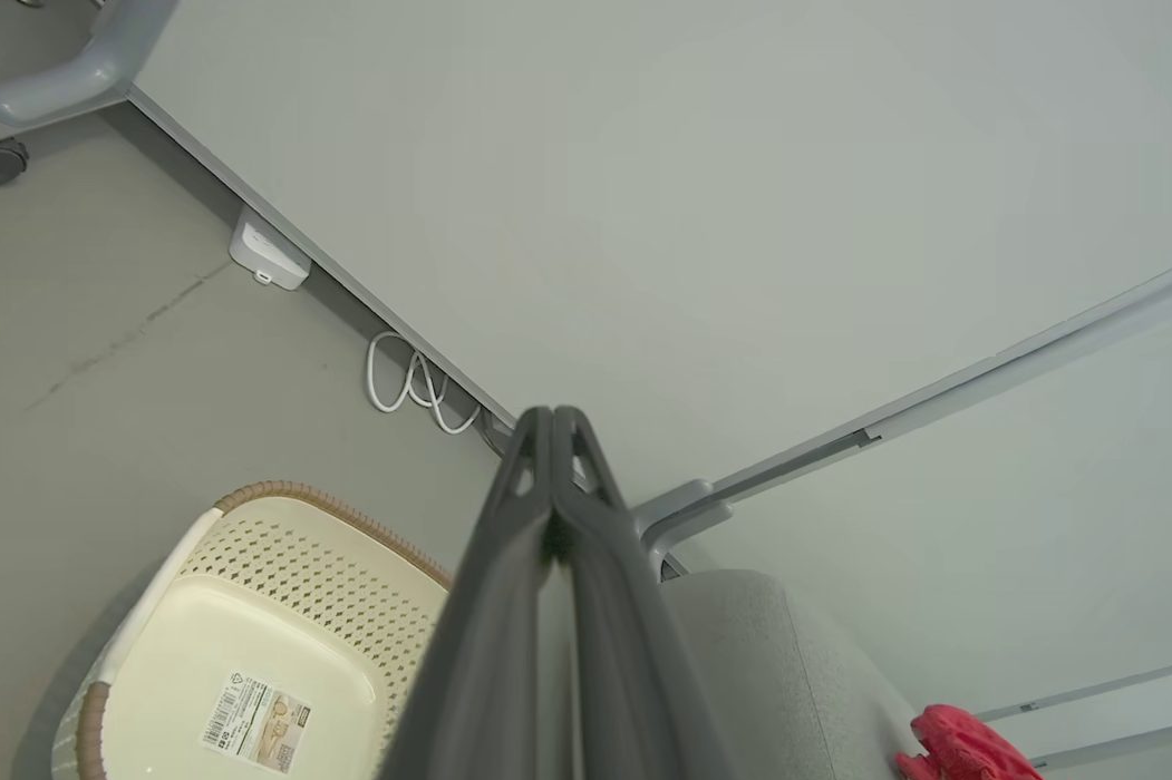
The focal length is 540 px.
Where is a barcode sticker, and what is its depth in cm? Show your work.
Pixel: (258, 722)
Edges: (215, 706), (298, 741)
Size in pixels = sqrt((298 - 215)**2 + (741 - 706)**2) = 90 px
Actual size ~ 7.6 cm
Depth = focal length * actual size / size in pixels = 540 * 7.6 / 90 = 45.6 cm
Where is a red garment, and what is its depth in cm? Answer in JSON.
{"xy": [971, 770], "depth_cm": 48.3}
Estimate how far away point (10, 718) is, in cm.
33.2
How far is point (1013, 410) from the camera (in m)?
0.777
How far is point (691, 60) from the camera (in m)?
0.536
